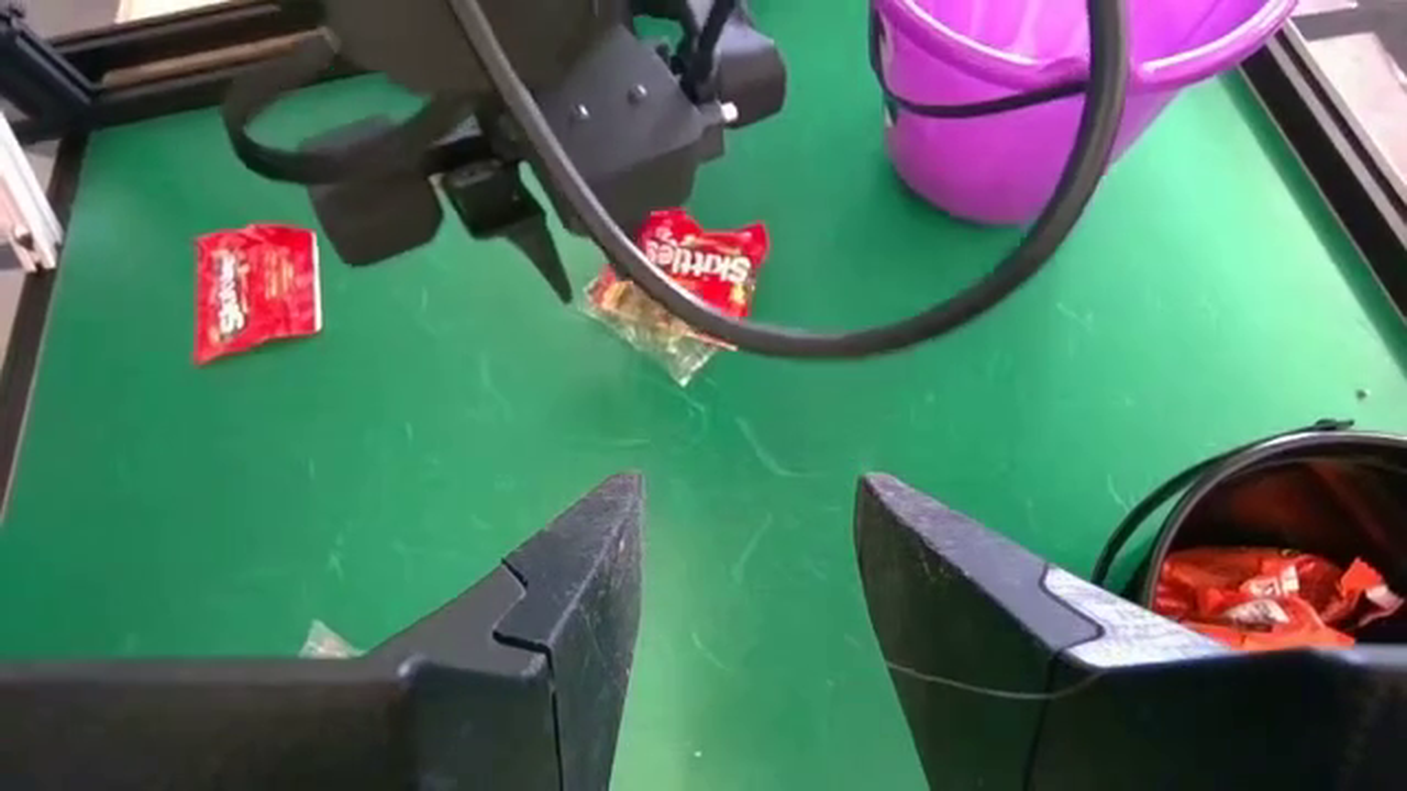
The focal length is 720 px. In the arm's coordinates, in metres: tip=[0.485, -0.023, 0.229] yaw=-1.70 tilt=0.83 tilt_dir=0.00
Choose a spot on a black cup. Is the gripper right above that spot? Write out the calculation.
Black cup: at (1263, 548)
Where the gripper would land: (791, 664)
Gap right in the image ≈ 0.178 m
Gap up in the image ≈ 0.035 m
Image right, in the arm's axes = (cos(yaw), sin(yaw)) = (cos(-1.70), sin(-1.70)) = (-0.129, -0.992)
Image up, in the arm's axes = (-sin(yaw), cos(yaw)) = (0.992, -0.129)
Move = gap right * image right + gap up * image up = 0.178 * (-0.129, -0.992) + 0.035 * (0.992, -0.129) = (0.012, -0.181) m
New position = tip + move = (0.485, -0.023) + (0.012, -0.181) = (0.497, -0.204) m
Length of the move = sqrt(0.012^2 + (-0.181)^2) = 0.181 m
Lined up (within 0.02 m)? 0.181 >= 0.02, so no
